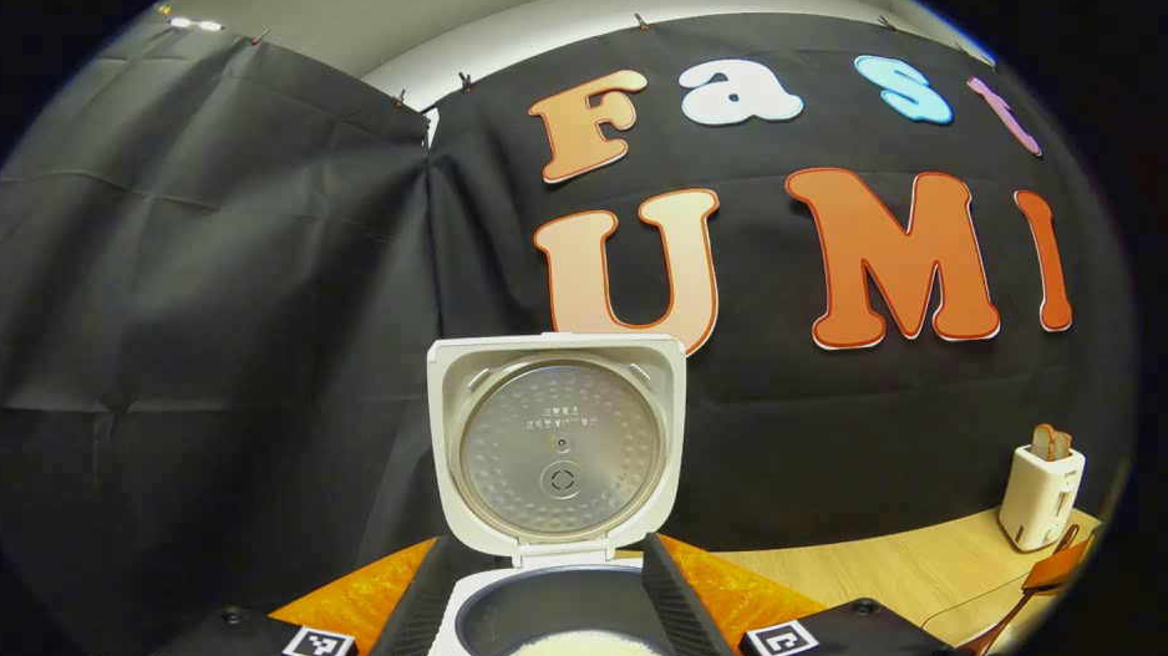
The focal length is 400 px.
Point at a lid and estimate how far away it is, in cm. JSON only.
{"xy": [559, 402], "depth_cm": 36.7}
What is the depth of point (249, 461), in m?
0.503
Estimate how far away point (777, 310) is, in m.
0.503
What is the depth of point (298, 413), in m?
0.595
